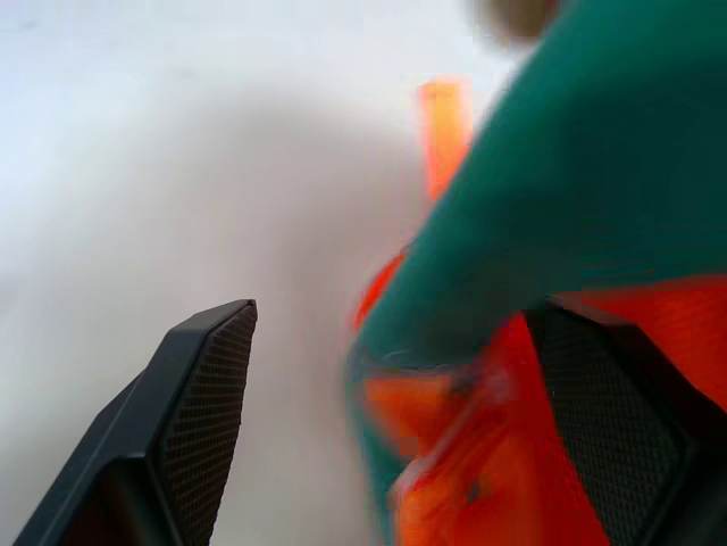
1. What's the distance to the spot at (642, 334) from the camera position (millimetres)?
74 mm
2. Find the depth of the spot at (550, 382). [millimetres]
89 mm
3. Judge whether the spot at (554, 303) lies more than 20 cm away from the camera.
nope
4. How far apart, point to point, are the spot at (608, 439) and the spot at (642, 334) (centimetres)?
1.8 cm
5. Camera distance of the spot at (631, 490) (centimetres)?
6.5 cm
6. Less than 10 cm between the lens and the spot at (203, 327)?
yep
